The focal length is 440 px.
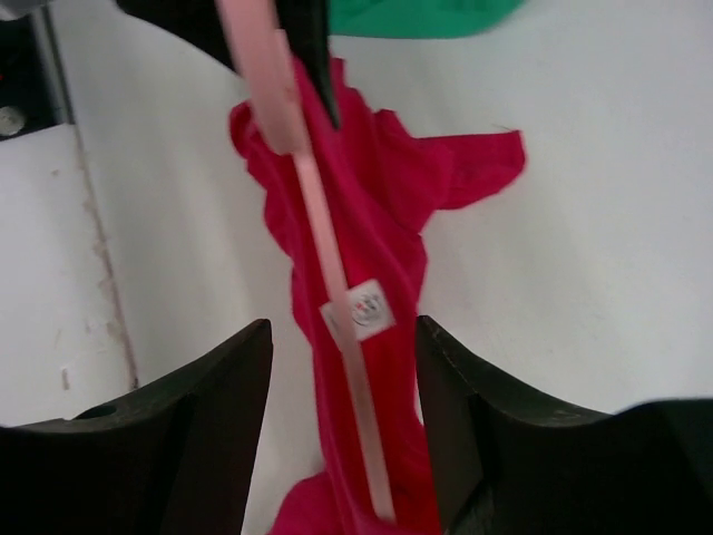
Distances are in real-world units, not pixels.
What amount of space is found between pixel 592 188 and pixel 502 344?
0.596 feet

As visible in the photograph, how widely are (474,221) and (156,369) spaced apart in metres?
0.315

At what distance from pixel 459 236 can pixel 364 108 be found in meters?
0.145

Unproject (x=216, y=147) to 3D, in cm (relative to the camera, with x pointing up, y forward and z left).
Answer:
(11.9, 42.3, 13.7)

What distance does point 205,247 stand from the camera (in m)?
0.401

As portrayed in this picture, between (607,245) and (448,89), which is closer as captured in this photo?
(607,245)

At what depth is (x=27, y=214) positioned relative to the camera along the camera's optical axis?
1.309 feet

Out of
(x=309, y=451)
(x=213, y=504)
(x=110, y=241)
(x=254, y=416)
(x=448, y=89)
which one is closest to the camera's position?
(x=213, y=504)

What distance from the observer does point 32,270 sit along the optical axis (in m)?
0.388

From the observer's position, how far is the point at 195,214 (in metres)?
0.408

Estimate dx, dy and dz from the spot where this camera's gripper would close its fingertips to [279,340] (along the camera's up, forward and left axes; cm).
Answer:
(-4.2, 23.6, 6.4)

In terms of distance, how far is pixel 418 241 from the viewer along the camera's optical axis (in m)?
0.393

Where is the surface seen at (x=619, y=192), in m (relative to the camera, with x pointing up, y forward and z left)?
(0.077, 0.431, -0.258)

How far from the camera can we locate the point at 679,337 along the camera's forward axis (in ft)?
1.316

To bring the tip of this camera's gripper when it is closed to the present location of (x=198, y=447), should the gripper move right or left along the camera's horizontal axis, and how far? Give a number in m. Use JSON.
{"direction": "left", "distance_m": 0.024}

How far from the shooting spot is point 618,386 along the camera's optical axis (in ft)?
1.276

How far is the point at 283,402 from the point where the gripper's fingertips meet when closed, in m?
0.250

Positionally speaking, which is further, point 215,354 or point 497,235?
point 497,235

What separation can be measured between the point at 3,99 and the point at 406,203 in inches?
15.62

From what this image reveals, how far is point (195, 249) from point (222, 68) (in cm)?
18.9

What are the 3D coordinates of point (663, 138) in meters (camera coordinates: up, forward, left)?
(0.135, 0.446, -0.312)

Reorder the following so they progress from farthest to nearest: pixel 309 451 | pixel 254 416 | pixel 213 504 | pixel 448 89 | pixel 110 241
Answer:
pixel 448 89 > pixel 110 241 > pixel 309 451 > pixel 254 416 > pixel 213 504

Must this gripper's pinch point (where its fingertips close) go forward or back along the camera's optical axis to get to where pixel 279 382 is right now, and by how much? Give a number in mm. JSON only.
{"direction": "forward", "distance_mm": 228}

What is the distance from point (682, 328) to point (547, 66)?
29.2 centimetres

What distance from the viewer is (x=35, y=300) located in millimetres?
382

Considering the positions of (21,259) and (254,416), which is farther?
(21,259)

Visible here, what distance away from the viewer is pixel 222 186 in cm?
41.5
